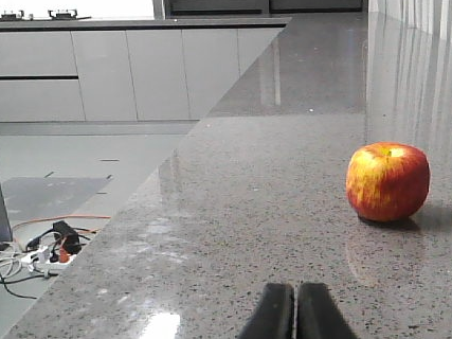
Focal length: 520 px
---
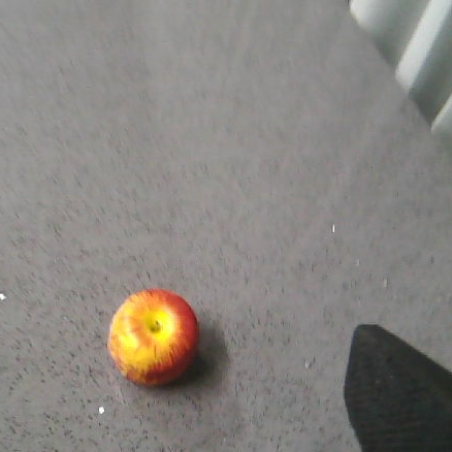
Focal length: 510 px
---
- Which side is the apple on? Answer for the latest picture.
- left
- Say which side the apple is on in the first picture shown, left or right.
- right
